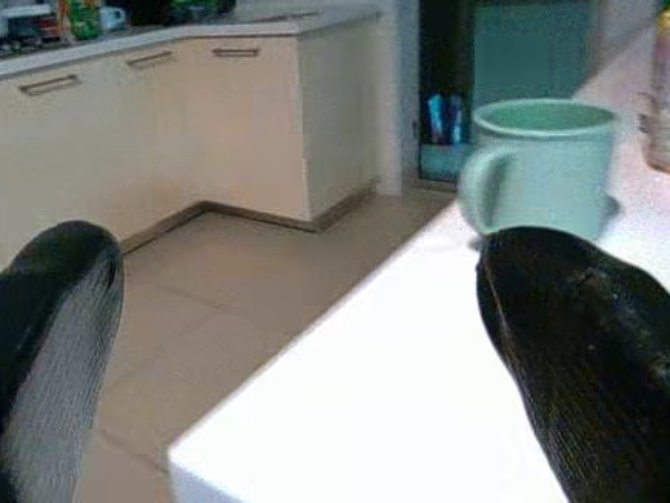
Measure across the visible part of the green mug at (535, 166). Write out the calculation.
Actual span: about 7.5 cm
Edge pixels: (464, 163), (610, 171)
Span in the image = sqrt((610 - 464)^2 + (171 - 163)^2) = 146 px
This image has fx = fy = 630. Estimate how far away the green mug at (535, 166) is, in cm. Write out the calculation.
Distance from the camera = focal length * actual span / span in the image = 630 * 7.5 / 146 = 32.4 cm
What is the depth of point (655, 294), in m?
0.07
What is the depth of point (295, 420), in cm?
24.4
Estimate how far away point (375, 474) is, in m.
0.21
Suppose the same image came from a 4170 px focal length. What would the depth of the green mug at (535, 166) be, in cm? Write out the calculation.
Distance from the camera = focal length * actual span / span in the image = 4170 * 7.5 / 146 = 214.2 cm
